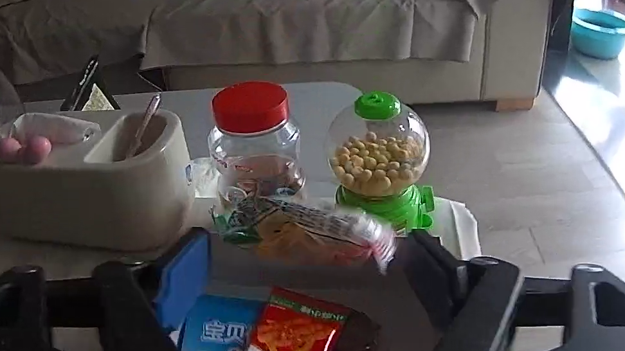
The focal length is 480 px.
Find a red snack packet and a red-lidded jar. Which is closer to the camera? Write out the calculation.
Red snack packet: pixel (294, 335), depth ≈ 32.0 cm
Red-lidded jar: pixel (254, 137), depth ≈ 38.8 cm
Depths: 32.0 < 38.8
Closer: red snack packet
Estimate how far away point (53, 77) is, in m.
1.555
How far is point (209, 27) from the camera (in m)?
1.468
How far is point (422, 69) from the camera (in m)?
1.526
